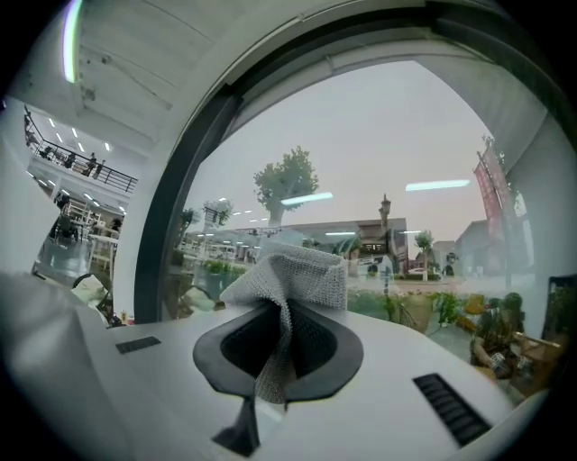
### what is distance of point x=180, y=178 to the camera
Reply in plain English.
Roughly 0.595 m from the viewpoint.

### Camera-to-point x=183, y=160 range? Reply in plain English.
Around 0.598 m.

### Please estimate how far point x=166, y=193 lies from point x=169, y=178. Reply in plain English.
Around 0.079 m, point to point.

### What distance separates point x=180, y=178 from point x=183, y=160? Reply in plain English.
approx 0.109 m

